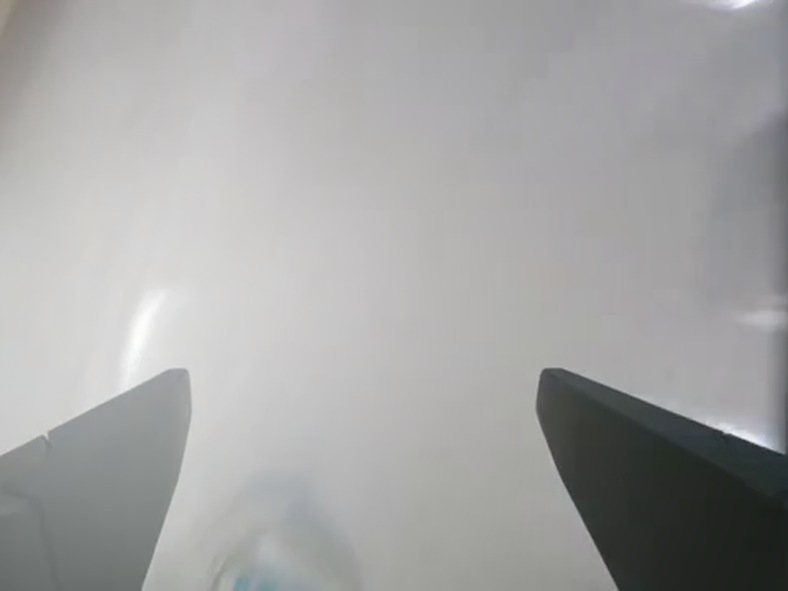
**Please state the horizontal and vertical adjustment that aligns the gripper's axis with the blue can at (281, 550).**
3.3cm left and 20.9cm down

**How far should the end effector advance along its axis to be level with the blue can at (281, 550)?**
16.7cm

